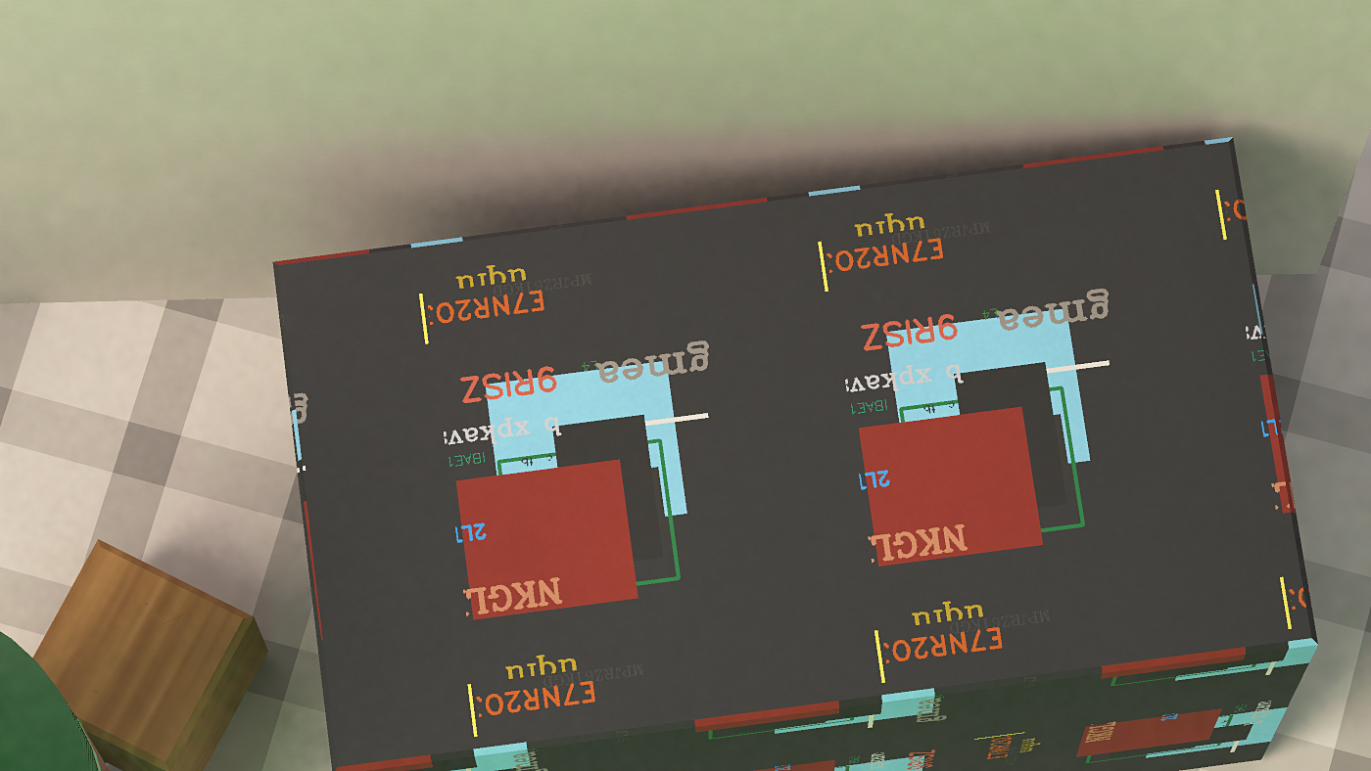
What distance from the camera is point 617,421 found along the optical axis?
2.234 ft

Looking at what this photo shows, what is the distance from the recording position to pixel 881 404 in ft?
2.234

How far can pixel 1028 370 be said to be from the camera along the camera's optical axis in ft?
2.238

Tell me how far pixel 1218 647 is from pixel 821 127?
0.087 meters

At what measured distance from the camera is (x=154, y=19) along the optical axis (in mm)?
647

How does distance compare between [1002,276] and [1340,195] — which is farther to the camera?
[1340,195]

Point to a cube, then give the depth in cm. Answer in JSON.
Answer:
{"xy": [149, 662], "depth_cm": 72.8}

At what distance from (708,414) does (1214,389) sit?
6.6cm

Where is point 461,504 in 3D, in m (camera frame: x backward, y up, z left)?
(-0.678, -0.015, 0.029)

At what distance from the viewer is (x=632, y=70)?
67.1 centimetres

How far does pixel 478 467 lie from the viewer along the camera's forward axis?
680mm

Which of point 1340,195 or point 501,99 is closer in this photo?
point 501,99

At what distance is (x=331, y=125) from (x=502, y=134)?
0.023 meters

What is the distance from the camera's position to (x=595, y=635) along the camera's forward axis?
0.674 metres

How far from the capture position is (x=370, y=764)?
2.197 ft

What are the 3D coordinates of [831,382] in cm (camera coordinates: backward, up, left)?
(-68.2, 0.0, -1.9)

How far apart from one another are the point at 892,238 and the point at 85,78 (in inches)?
4.20
